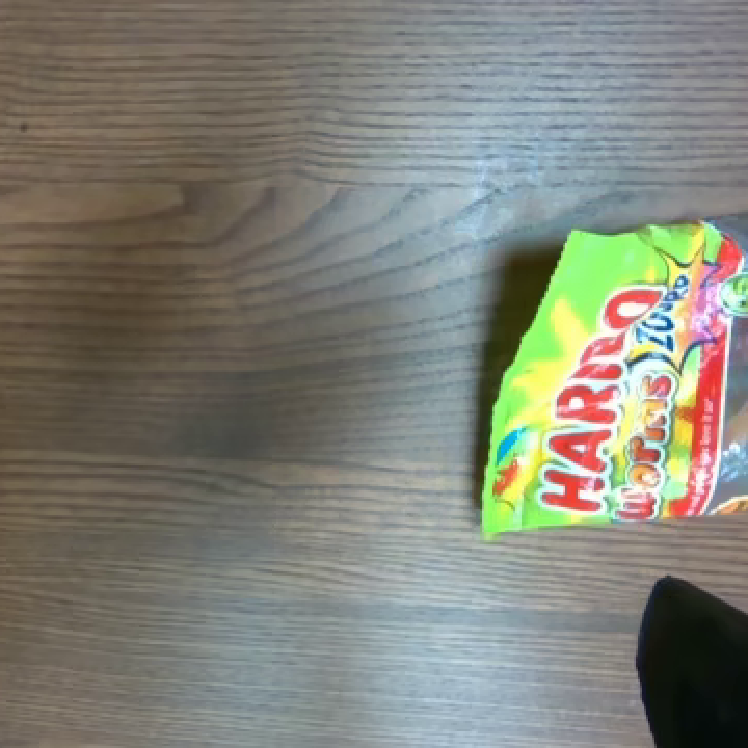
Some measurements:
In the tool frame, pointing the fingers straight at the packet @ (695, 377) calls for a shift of 6.6 inches right and 1.7 inches down.
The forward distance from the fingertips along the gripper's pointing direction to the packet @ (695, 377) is 6.6 inches.
